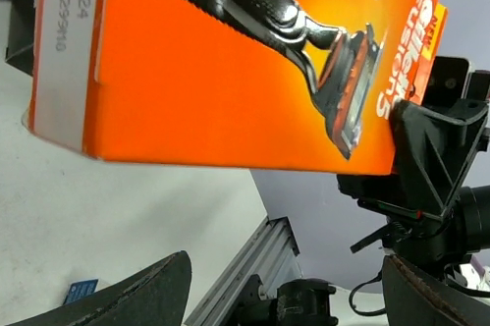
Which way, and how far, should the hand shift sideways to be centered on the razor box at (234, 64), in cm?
Left by 1.1 cm
